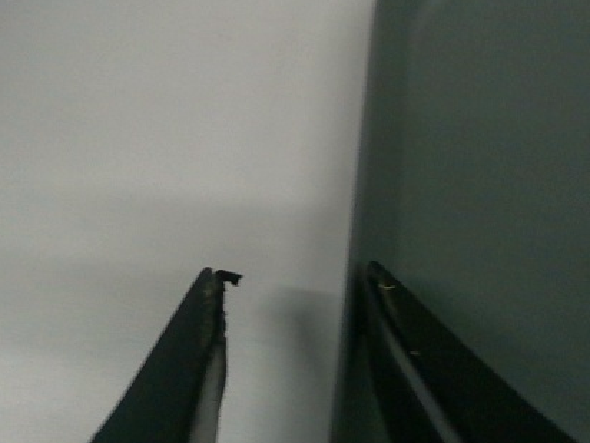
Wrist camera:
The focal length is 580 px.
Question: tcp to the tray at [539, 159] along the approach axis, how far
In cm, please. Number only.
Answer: 2.4

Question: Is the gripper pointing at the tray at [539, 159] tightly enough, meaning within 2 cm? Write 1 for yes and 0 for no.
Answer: 0

